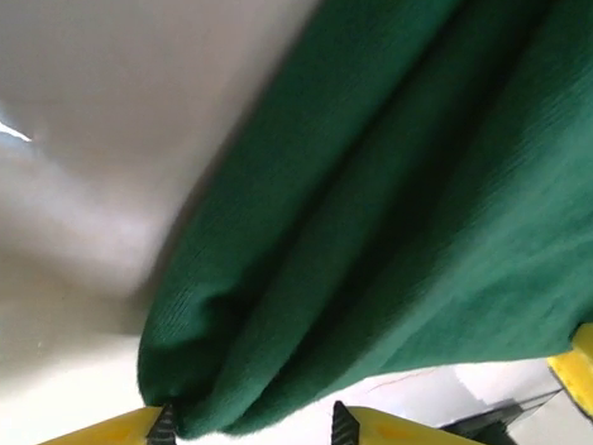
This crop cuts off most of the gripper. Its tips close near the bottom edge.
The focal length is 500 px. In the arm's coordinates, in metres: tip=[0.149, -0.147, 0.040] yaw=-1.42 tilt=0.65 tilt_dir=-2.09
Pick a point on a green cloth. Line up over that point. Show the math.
Green cloth: at (427, 196)
Going straight down, the gripper lands at: (207, 357)
Offset right in the picture ≈ 0.048 m
Offset up in the picture ≈ 0.026 m
Picture right, in the arm's axes = (cos(yaw), sin(yaw)) = (cos(-1.42), sin(-1.42)) = (0.150, -0.989)
Picture up, in the arm's axes = (-sin(yaw), cos(yaw)) = (0.989, 0.150)
Move = offset right × picture right + offset up × picture up = 0.048 × (0.150, -0.989) + 0.026 × (0.989, 0.150) = (0.033, -0.044) m
New position = tip + move = (0.149, -0.147) + (0.033, -0.044) = (0.182, -0.191) m
Length of the move = √(0.033² + (-0.044)²) = 0.055 m
Lined up before moving (within 0.02 m)? 0.055 ≥ 0.02, so no
